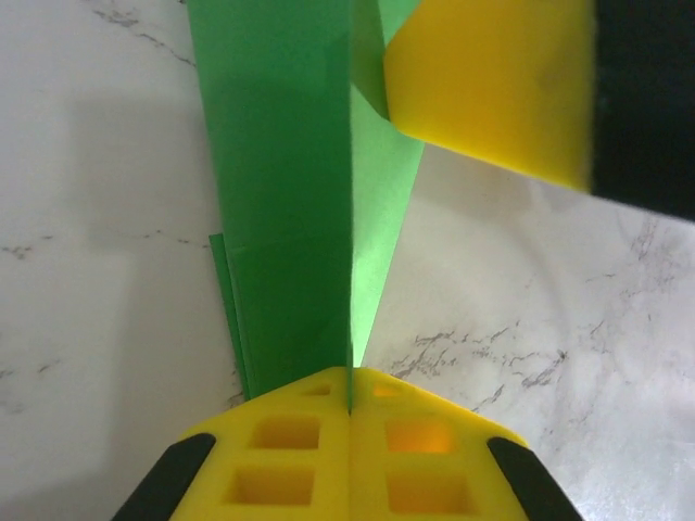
**Question:** Estimate the straight-line distance from the gripper tips to the folded green paper seen at (282, 195). (in m)
**Answer:** 0.045

